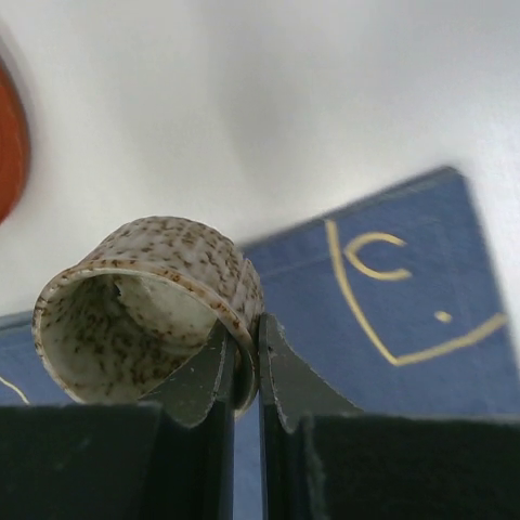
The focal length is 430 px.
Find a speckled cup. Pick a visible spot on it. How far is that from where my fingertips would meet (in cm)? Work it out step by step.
Where the fingertips would meet: pixel (249, 321), depth ≈ 14.9 cm
Speckled cup: pixel (124, 316), depth ≈ 16.4 cm
Forward = object depth - fingertip depth = 16.4 - 14.9 = 1.5 cm
Right of the fingertips ≈ -4.9 cm
Down from the fingertips ≈ 0.0 cm
Distance = √(forward² + right² + down²) = √(1.5² + (-4.9)² + 0.0²) = 5.1 cm
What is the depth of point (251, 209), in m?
0.27
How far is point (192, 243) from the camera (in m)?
0.13
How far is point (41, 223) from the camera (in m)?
0.33
